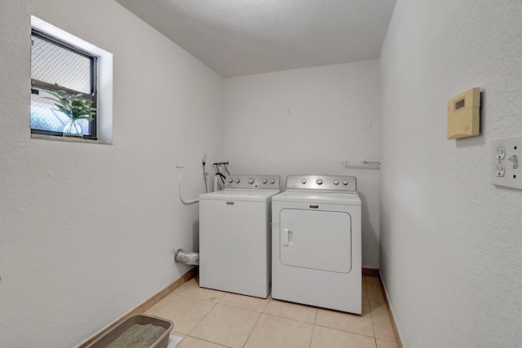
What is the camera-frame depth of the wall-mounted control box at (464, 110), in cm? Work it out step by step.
Edge pixels: (464, 91), (463, 138)
True span across the view ≈ 13.6 cm
Span in the image = sqrt((464 - 463)^2 + (138 - 91)^2) = 47 px
Focal length ≈ 240 px
Distance from the camera = focal length * true span / span in the image = 240 * 13.6 / 47 = 69.4 cm
